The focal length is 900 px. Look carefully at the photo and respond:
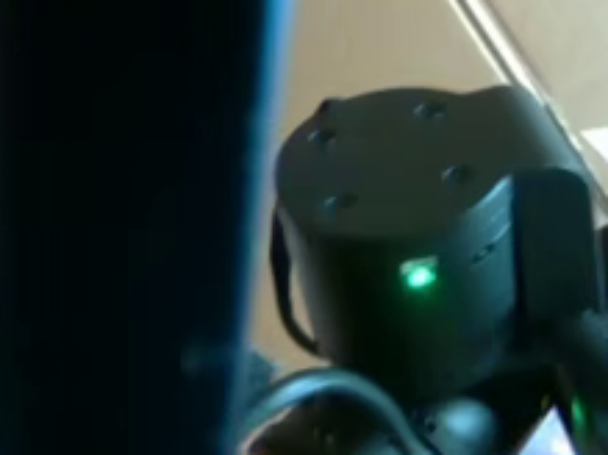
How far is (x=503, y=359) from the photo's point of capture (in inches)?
9.77

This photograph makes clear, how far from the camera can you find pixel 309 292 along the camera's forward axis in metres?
0.23

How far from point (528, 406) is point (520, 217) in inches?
2.79

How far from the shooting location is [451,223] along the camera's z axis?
0.687 ft

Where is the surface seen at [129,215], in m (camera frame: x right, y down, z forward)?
(-0.009, -0.001, 0.044)

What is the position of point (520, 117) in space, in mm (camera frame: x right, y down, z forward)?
(49, -26, 229)

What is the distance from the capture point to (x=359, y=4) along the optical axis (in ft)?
3.04

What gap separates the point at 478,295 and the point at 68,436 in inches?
7.35

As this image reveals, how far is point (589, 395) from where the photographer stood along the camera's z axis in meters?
0.25

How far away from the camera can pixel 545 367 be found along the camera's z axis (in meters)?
0.26

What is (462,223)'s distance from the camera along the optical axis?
8.31 inches

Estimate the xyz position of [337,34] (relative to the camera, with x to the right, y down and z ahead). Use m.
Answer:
(0.030, -0.195, 0.940)

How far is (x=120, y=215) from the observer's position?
4.4 centimetres

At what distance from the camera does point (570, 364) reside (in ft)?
0.81
